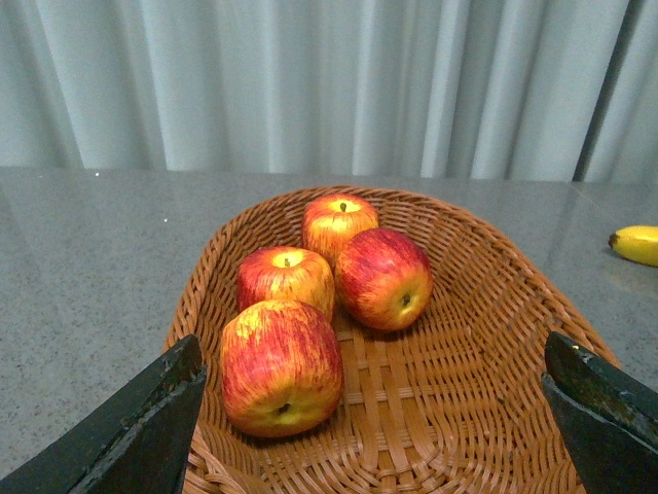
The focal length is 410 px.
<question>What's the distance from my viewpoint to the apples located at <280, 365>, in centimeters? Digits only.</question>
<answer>19.7</answer>
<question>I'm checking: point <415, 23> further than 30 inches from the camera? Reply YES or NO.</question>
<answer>NO</answer>
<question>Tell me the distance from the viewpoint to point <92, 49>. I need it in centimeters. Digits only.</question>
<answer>58.8</answer>
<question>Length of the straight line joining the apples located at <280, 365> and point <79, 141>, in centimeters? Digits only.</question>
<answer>62.3</answer>
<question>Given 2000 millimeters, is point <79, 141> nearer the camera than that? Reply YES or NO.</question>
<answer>YES</answer>
